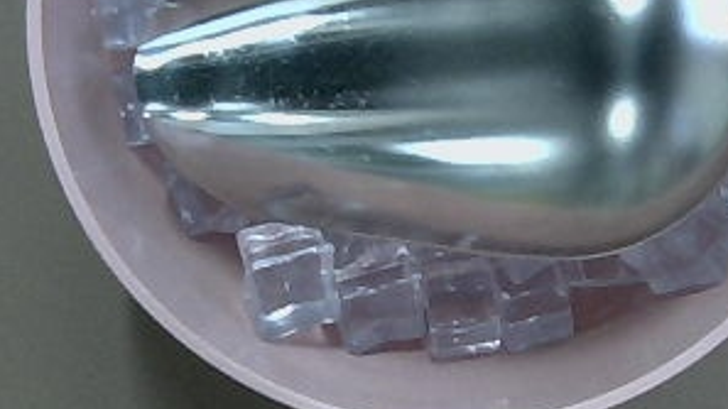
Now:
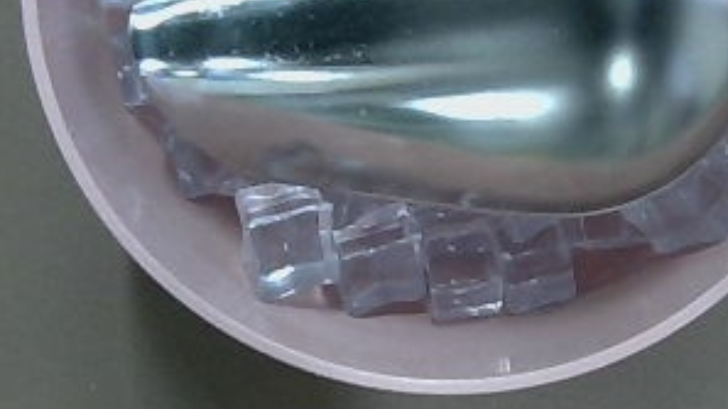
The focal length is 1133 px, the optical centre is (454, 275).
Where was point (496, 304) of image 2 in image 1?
[494, 343]
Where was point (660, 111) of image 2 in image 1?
[660, 159]
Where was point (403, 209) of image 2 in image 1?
[403, 248]
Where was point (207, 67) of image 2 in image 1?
[210, 110]
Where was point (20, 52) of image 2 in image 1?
[21, 85]
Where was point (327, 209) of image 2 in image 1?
[328, 250]
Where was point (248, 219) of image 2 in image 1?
[250, 259]
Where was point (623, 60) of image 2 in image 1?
[624, 109]
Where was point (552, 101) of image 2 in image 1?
[552, 148]
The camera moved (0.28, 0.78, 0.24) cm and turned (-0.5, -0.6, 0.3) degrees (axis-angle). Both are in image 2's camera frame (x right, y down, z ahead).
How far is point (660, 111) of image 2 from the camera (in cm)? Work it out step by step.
Same point in image 1: (660, 159)
Lens distortion: small
With the camera's turn undone = (660, 159) rotated by (0.5, 0.6, -0.3) degrees = (672, 148)
Shift in y = 148 − 111 = 37 px
Pixels from centre = 148 − 275 = -127 px
Depth = (focal length × move down − pixels from centre × move ahead) / shift = (1133 × 0.78 − (-127) × 0.24) / 37 = (883.74 − (-30.48)) / 37 = 914.22 / 37 = 24.7 cm
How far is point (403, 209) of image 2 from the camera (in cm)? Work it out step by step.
Same point in image 1: (403, 248)
Lens distortion: small
With the camera's turn undone = (403, 248) rotated by (0.5, 0.6, -0.3) degrees = (415, 238)
Shift in y = 238 − 209 = 29 px
Pixels from centre = 238 − 275 = -37 px
Depth = (focal length × move down − pixels from centre × move ahead) / shift = (1133 × 0.78 − (-37) × 0.24) / 29 = (883.74 − (-8.88)) / 29 = 892.62 / 29 = 30.8 cm
